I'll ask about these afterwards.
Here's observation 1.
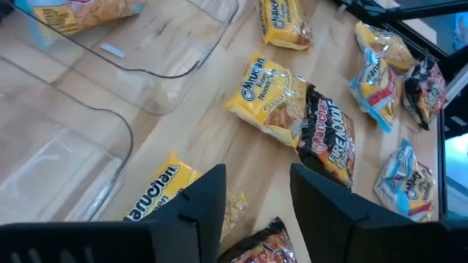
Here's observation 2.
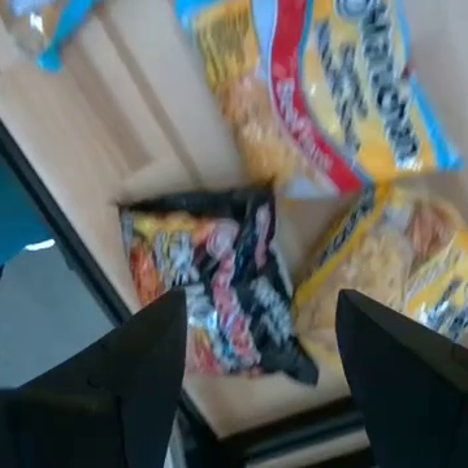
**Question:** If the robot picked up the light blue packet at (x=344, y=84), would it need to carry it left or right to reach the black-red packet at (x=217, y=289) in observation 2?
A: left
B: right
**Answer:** A

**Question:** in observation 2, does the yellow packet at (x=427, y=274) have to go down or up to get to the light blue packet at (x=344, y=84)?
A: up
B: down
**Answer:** A

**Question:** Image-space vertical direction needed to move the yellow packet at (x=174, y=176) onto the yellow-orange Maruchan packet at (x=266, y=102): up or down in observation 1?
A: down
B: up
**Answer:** B

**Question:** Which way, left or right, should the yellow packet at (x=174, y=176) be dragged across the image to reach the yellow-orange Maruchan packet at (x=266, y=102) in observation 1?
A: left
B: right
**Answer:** B

